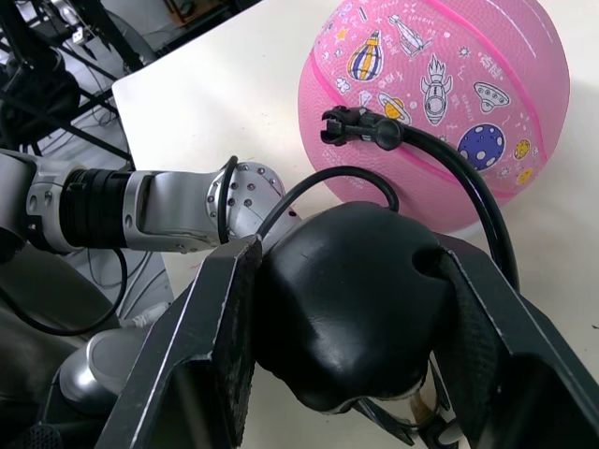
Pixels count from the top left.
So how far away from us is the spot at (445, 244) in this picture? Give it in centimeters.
8.2 cm
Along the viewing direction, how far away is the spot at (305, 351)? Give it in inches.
2.8 in
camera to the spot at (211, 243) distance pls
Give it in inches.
11.0 in
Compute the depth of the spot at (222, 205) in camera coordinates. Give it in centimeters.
24.6 cm
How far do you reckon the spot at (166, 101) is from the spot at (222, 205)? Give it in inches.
16.6 in
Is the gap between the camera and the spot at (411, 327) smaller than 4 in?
Yes
